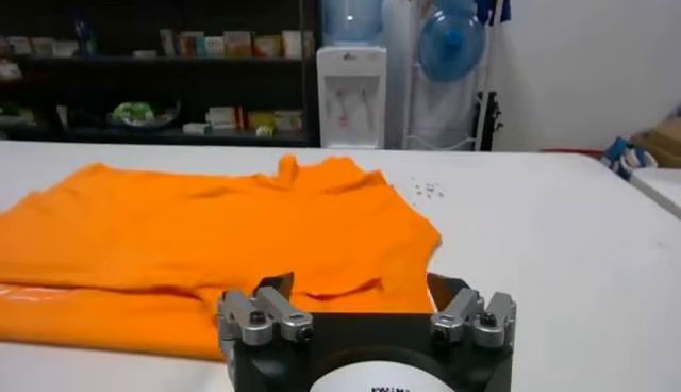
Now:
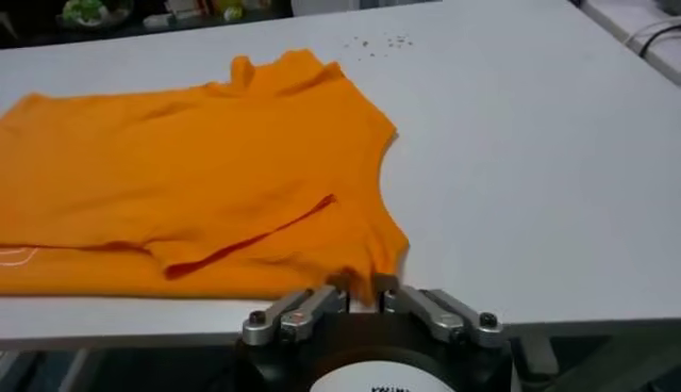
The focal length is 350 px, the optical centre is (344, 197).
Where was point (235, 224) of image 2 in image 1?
out of view
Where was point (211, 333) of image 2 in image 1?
out of view
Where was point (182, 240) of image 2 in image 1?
out of view
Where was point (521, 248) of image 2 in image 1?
out of view
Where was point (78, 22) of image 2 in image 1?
[124, 121]
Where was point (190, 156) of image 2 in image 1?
[155, 305]
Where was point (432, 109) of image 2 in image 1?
[471, 285]
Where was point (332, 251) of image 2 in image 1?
out of view
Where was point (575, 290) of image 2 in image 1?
out of view
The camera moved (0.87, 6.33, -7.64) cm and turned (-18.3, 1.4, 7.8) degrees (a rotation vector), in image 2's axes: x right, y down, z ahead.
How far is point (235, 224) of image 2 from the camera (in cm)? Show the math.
Match in image 1: out of view, so can't triangulate
Depth ≈ 30.7 cm
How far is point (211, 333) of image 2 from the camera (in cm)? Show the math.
Match in image 1: out of view, so can't triangulate
Depth ≈ 24.5 cm
